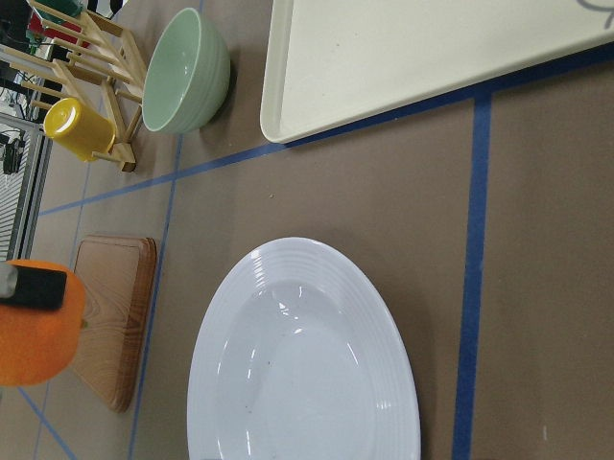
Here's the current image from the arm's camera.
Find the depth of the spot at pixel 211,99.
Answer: 44.9 cm from the camera.
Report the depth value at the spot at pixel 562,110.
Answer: Estimated at 21.7 cm.
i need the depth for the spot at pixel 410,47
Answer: I'd estimate 29.5 cm.
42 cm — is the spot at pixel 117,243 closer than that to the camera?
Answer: nope
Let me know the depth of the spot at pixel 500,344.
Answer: I'd estimate 22.0 cm.
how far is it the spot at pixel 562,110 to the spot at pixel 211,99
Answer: They're about 33.0 cm apart.
